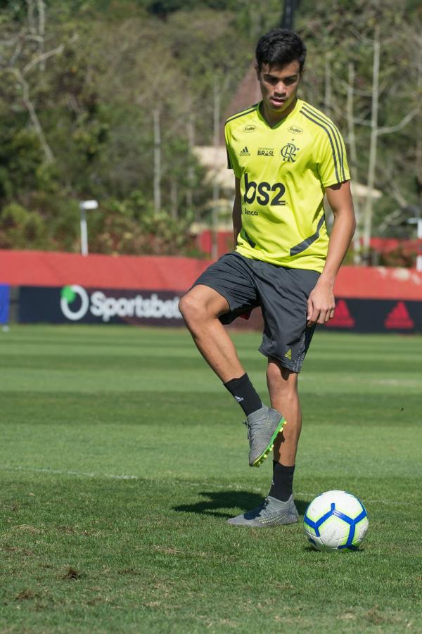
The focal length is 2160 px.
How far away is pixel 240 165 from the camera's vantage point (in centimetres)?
1087

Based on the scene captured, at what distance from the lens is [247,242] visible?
1103 centimetres

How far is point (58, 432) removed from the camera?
17.8 metres

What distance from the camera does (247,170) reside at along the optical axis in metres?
10.8

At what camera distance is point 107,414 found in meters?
20.8

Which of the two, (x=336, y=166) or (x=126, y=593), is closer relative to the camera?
(x=126, y=593)

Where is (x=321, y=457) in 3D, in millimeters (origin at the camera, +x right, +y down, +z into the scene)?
(818, 1039, 15984)

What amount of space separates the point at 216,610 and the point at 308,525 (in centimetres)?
223

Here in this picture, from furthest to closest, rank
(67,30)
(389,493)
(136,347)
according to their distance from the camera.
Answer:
1. (67,30)
2. (136,347)
3. (389,493)

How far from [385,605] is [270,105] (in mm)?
3605

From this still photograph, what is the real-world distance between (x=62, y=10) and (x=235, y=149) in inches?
2667

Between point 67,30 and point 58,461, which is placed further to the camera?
point 67,30

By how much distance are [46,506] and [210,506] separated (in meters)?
1.00

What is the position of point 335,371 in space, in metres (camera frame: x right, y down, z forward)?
(1.96, 0.87, 34.22)

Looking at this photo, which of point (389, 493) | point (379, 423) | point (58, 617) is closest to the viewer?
point (58, 617)

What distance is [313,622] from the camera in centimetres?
712

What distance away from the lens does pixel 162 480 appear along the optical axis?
43.6 ft

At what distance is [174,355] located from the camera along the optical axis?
4009cm

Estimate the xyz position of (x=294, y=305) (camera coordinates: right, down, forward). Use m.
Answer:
(0.41, -0.06, 10.63)

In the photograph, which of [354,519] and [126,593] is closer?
[126,593]

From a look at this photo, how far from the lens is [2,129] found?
262 ft

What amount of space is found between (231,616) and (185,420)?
13.0m

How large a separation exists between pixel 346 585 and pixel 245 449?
8.49 meters
